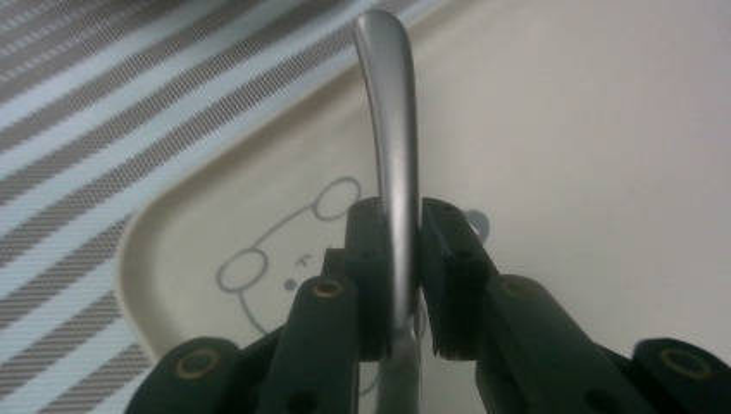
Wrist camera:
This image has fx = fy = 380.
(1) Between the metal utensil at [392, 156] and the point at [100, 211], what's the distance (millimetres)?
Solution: About 132 millimeters, straight-line.
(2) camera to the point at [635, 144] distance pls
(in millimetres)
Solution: Its depth is about 166 millimeters.
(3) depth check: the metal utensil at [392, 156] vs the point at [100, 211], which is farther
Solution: I think the point at [100, 211].
